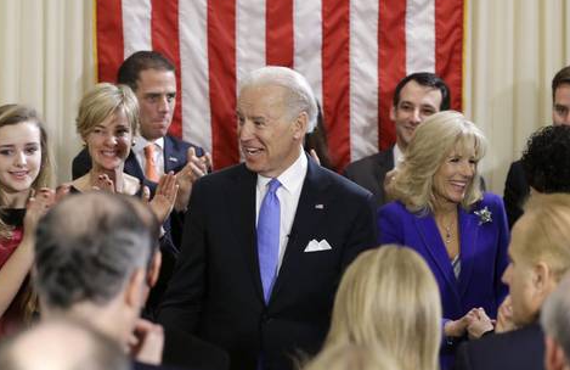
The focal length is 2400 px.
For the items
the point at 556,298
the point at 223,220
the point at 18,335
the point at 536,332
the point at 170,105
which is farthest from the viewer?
the point at 170,105

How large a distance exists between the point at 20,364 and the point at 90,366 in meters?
0.11

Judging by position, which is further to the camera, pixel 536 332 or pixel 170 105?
pixel 170 105

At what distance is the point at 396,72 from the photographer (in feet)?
41.2

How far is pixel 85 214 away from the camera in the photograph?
4.86m

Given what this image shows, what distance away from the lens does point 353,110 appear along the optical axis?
12.6m

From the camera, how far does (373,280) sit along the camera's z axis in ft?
18.7

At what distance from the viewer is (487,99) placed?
12606mm

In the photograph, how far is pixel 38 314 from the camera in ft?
30.2

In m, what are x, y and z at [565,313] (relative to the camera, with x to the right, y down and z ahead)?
(0.56, 0.26, 4.81)

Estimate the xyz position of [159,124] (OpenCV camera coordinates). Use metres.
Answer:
(-0.61, -0.29, 11.69)

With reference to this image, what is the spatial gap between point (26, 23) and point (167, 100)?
1124 mm

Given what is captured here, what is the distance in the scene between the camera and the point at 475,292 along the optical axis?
31.6 feet

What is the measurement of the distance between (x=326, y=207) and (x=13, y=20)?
162 inches

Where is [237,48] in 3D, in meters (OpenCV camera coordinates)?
(-0.25, -0.71, 12.53)

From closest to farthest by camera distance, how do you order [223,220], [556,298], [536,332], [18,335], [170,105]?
[18,335] → [556,298] → [536,332] → [223,220] → [170,105]

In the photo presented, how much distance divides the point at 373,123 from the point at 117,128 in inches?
99.0

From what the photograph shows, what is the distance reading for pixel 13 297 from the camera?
913 cm

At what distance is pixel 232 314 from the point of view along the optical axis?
28.1 feet

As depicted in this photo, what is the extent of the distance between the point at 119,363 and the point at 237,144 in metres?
8.93

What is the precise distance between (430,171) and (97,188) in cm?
150

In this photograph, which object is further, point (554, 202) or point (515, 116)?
point (515, 116)

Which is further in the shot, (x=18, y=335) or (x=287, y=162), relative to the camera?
(x=287, y=162)
